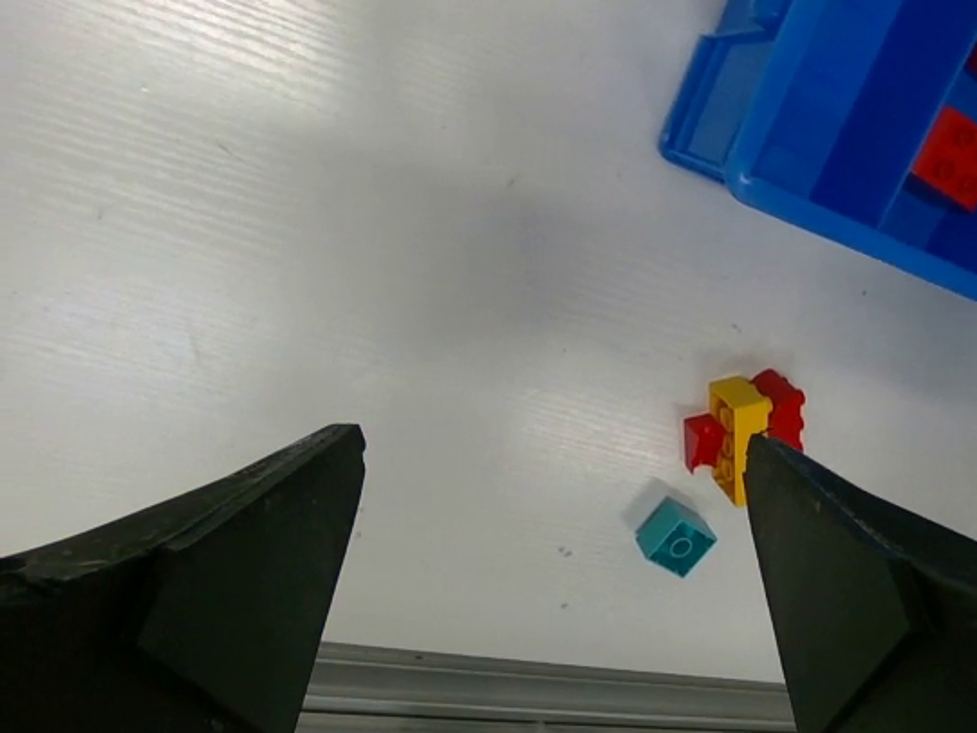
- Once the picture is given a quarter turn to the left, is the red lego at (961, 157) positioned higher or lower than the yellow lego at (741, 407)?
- higher
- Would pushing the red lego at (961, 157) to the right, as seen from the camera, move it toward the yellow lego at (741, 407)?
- no
